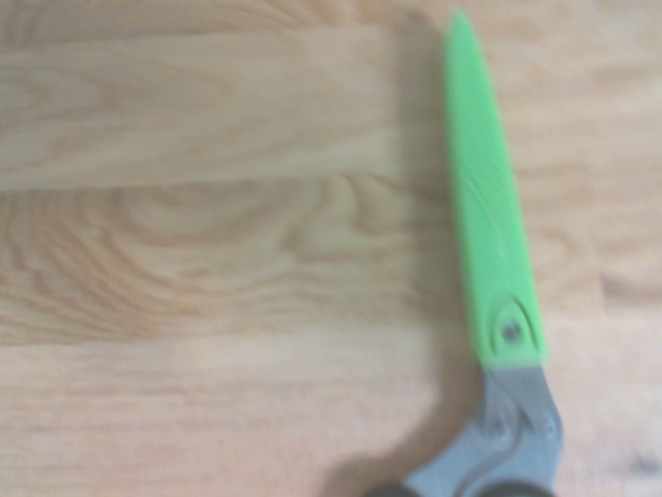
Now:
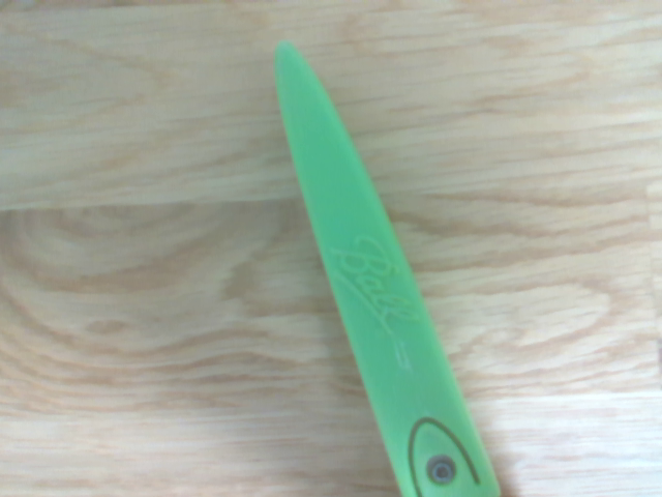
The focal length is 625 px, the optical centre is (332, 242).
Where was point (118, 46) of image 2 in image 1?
[197, 64]
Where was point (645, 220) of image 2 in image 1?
[586, 187]
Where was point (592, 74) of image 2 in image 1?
[547, 81]
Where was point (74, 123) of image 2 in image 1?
[166, 122]
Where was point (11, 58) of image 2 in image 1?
[116, 73]
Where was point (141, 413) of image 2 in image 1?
[221, 337]
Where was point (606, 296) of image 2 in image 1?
[563, 244]
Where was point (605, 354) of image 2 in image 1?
[562, 285]
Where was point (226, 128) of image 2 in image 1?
[279, 124]
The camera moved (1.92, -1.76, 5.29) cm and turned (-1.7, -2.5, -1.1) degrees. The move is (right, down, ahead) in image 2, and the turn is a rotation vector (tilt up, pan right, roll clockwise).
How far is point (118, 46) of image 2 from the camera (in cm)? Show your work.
Same point in image 1: (197, 64)
Lens distortion: small
With the camera's turn undone = (197, 64) rotated by (1.7, 2.5, 1.1) degrees = (228, 43)
Parallax in x = 228 - 118 = 110 px
Pixels from centre = 228 - 332 = -104 px
Depth = (focal length * move right - pixels from centre * move ahead) / parallax = (625 * 1.92 - (-104) * 5.29) / 110 = (1200 - (-550.16)) / 110 = 1750.16 / 110 = 15.9 cm
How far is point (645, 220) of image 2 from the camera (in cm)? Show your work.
Same point in image 1: (586, 187)
Lens distortion: small
With the camera's turn undone = (586, 187) rotated by (1.7, 2.5, 1.1) degrees = (620, 172)
Parallax in y = 172 - 220 = -48 px
Pixels from centre = 172 - 242 = -70 px
Depth = (focal length * move down - pixels from centre * move ahead) / parallax = (625 * (-1.76) - (-70) * 5.29) / (-48) = (-1100 - (-370.3)) / (-48) = -729.7 / (-48) = 15.2 cm
